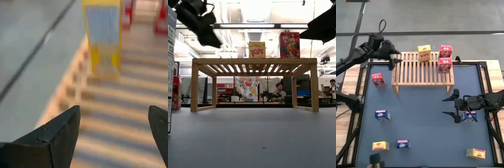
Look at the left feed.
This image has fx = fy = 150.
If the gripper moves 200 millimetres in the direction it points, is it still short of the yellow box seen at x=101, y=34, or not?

no

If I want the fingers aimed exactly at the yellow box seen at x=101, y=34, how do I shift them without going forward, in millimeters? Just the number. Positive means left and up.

(11, 51)

